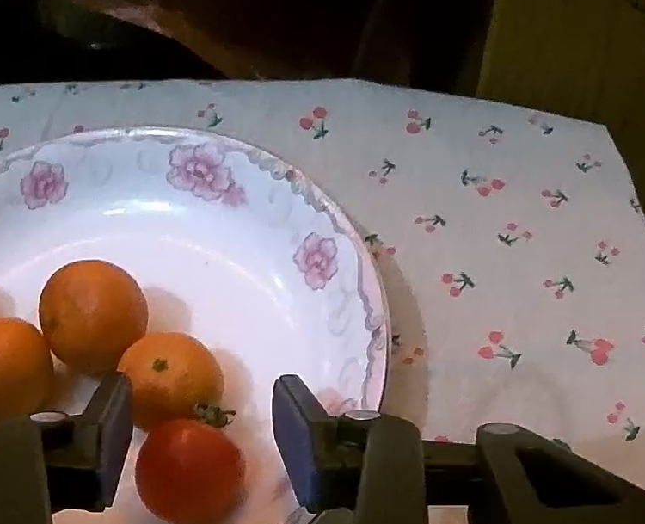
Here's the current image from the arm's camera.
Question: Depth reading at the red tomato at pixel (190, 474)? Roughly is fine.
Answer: 15 centimeters

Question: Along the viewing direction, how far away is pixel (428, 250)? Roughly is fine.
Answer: 24 centimeters

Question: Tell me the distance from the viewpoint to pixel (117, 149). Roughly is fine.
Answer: 23 centimeters

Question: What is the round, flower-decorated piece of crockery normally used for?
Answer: Serving or holding food

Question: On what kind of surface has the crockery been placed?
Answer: A pale cloth with a cherry pattern

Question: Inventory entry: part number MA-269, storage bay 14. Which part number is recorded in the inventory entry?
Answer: The recorded part number is MA-269.

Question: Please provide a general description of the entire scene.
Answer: Several round orange fruits and a red tomato rest on a white plate decorated with pink flowers. The dark jaws of a gripper extend into the lower part of the view. The area behind is dark, with brownish tones.

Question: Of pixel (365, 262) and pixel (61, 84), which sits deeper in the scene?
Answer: pixel (61, 84)

